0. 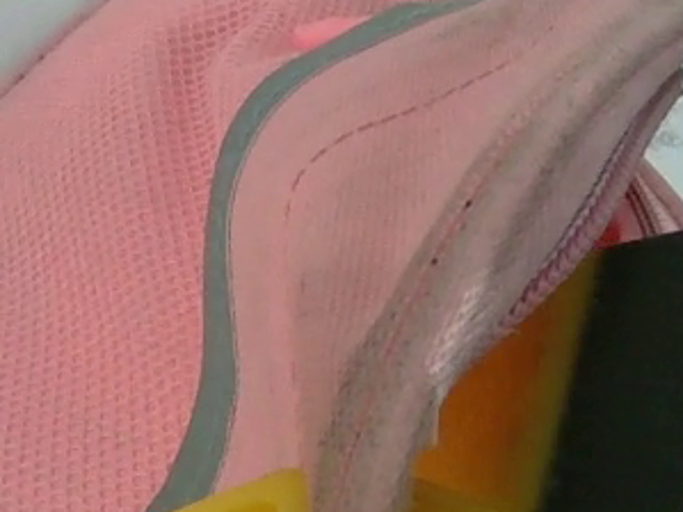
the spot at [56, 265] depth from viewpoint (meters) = 0.177
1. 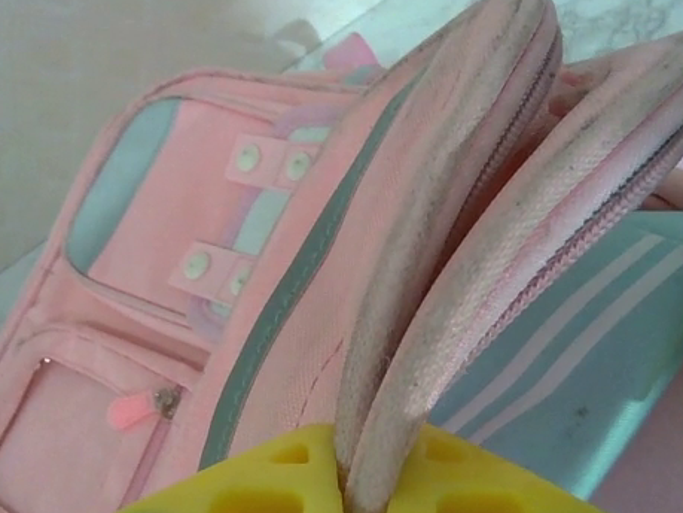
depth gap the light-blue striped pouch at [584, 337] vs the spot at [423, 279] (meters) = 0.120
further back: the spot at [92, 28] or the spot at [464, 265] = spot at [92, 28]
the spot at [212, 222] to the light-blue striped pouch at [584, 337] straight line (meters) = 0.182
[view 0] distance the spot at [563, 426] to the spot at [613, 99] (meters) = 0.035
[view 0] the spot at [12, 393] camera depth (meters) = 0.166
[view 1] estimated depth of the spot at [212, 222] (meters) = 0.293
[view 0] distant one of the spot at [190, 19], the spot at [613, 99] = spot at [190, 19]
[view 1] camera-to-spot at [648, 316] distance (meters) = 0.194
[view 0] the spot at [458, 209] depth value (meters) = 0.085
